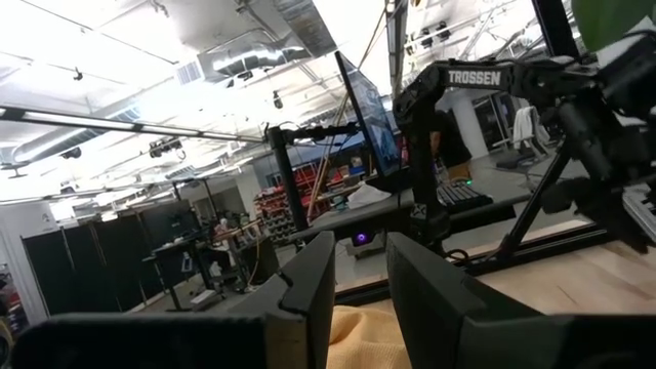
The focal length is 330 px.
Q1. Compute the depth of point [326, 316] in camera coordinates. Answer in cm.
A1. 8.2 cm.

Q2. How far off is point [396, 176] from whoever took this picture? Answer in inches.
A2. 50.3 in.

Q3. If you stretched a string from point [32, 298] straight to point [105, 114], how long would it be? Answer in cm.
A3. 231.6 cm.

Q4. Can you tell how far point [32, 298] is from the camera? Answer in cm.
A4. 383.0 cm.

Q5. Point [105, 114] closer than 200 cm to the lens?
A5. No.

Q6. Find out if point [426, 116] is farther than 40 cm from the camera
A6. Yes.

